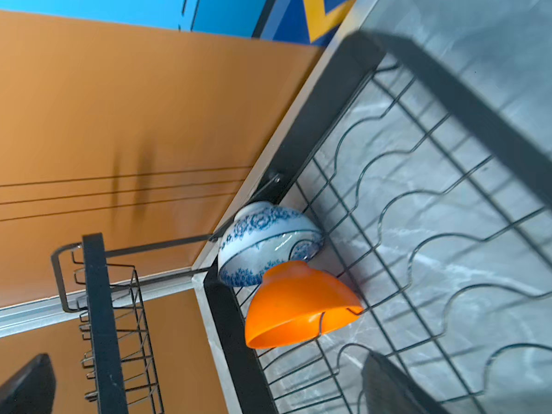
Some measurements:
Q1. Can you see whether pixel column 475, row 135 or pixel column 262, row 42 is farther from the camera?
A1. Pixel column 262, row 42

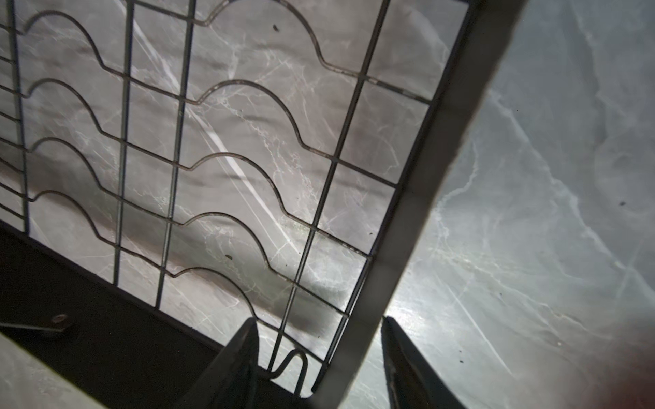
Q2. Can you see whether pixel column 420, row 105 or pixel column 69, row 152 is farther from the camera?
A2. Pixel column 69, row 152

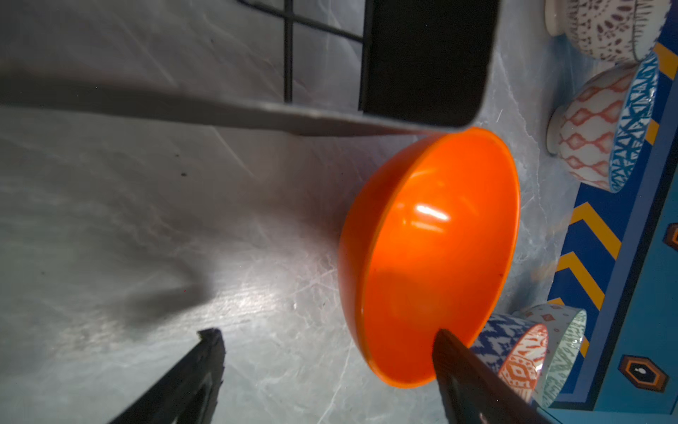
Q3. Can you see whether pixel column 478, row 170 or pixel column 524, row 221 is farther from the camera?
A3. Pixel column 524, row 221

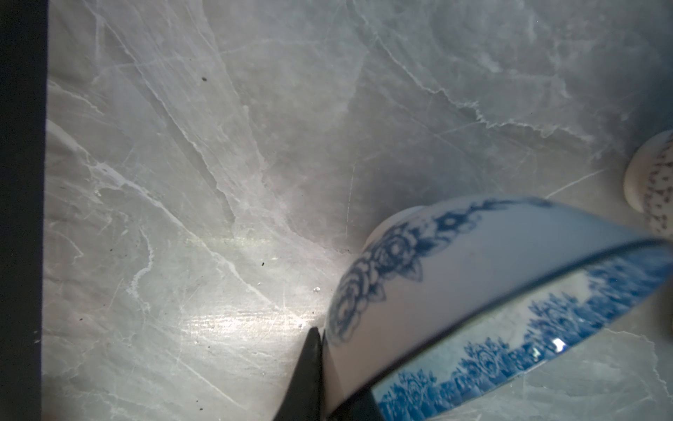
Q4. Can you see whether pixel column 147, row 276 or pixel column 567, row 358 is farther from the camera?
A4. Pixel column 567, row 358

